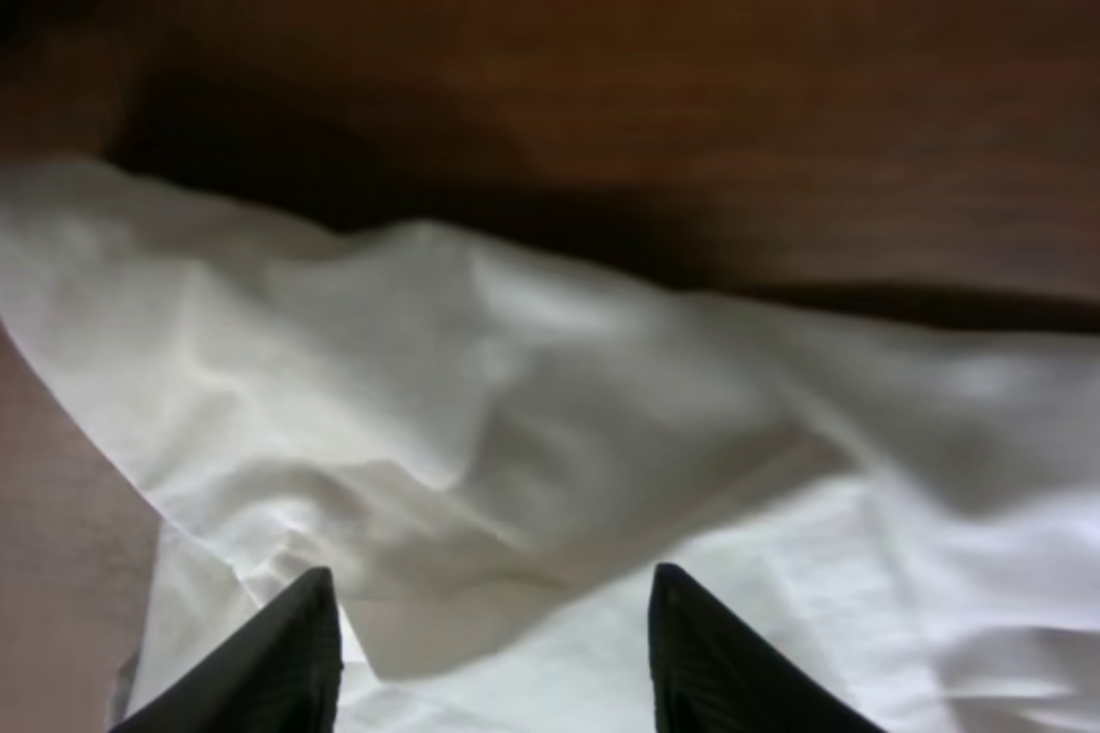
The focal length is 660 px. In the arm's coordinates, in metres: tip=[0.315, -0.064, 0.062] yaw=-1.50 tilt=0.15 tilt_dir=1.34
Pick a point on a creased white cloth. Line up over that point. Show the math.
Creased white cloth: at (412, 406)
Where the gripper would land: (531, 432)
Error right in the picture ≈ -0.022 m
Error up in the picture ≈ 0.011 m
Picture right, in the arm's axes = (cos(yaw), sin(yaw)) = (cos(-1.50), sin(-1.50)) = (0.071, -0.997)
Picture up, in the arm's axes = (-sin(yaw), cos(yaw)) = (0.997, 0.071)
Move = error right × picture right + error up × picture up = -0.022 × (0.071, -0.997) + 0.011 × (0.997, 0.071) = (0.009, 0.023) m
Target = tip + move = (0.315, -0.064) + (0.009, 0.023) = (0.324, -0.041) m
Length of the move = √(0.009² + 0.023²) = 0.025 m
Lined up before the move (within 0.02 m)? 0.025 ≥ 0.02, so no
